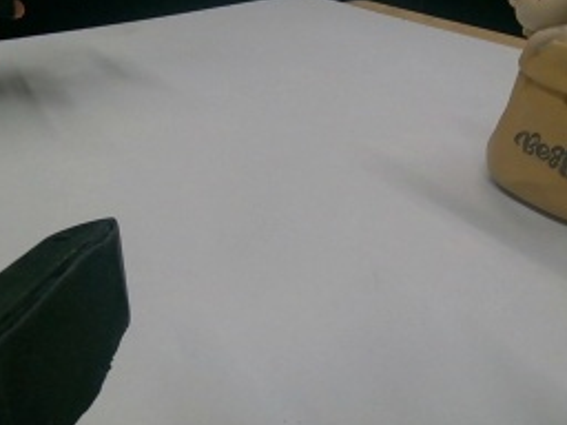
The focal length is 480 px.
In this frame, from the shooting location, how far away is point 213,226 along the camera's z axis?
233 millimetres

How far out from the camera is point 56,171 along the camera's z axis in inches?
11.27

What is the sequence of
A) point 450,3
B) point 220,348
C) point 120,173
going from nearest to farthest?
1. point 220,348
2. point 120,173
3. point 450,3

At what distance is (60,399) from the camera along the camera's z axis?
0.071 meters

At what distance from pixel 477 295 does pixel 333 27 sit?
0.415m

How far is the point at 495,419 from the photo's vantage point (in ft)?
0.472

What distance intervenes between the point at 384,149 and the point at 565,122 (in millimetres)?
110

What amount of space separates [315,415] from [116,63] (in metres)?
0.399

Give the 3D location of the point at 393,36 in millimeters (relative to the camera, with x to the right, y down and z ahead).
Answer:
(114, -183, 490)

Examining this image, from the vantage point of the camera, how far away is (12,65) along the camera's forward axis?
1.499 ft

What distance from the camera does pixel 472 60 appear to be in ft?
1.360

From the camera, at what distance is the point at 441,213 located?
0.232 m

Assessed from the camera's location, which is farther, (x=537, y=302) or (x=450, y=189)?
(x=450, y=189)

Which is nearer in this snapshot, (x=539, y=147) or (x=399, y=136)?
(x=539, y=147)

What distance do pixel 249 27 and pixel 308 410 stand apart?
18.67 inches

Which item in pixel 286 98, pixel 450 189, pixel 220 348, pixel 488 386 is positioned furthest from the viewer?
pixel 286 98

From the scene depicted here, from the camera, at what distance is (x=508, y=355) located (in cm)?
16.3

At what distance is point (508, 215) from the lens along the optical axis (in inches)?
8.97

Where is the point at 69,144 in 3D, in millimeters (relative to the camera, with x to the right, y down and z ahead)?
(-137, -43, 315)

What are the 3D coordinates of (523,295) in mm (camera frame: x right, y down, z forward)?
(94, 33, 184)

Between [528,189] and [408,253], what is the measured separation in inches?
2.71

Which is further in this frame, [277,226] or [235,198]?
[235,198]

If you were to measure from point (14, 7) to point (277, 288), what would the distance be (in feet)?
1.123
